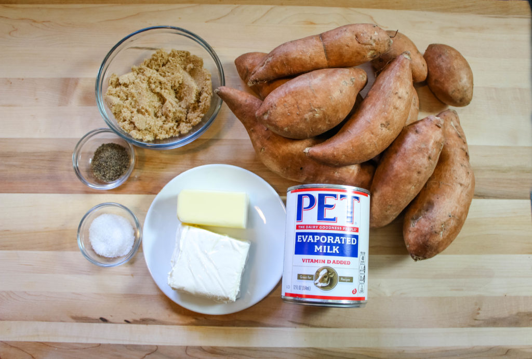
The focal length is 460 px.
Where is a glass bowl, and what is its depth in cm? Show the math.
Pixel: (145, 50)
Edges: (102, 63), (224, 84)
Apparent size = √((224 − 102)² + (84 − 63)²) = 124 px
True size ≈ 11.9 cm
Depth = focal length × true size ÷ apparent size = 460 × 11.9 ÷ 124 = 44.1 cm
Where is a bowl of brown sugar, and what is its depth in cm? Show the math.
Pixel: (160, 88)
Edges: (102, 114), (218, 60)
Apparent size = √((218 − 102)² + (114 − 60)²) = 128 px
True size ≈ 11.8 cm
Depth = focal length × true size ÷ apparent size = 460 × 11.8 ÷ 128 = 42.4 cm
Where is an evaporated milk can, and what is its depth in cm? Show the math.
Pixel: (327, 245)
Edges: (326, 306), (328, 184)
Apparent size = √((328 − 326)² + (306 − 184)²) = 122 px
True size ≈ 9.2 cm
Depth = focal length × true size ÷ apparent size = 460 × 9.2 ÷ 122 = 34.7 cm
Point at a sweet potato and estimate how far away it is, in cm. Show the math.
Pixel: (290, 148)
Edges: (216, 92), (368, 186)
Apparent size = √((368 − 216)² + (186 − 92)²) = 179 px
True size ≈ 15.2 cm
Depth = focal length × true size ÷ apparent size = 460 × 15.2 ÷ 179 = 39.1 cm
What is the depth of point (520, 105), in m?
0.442
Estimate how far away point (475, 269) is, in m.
0.428
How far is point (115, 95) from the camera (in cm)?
42.1
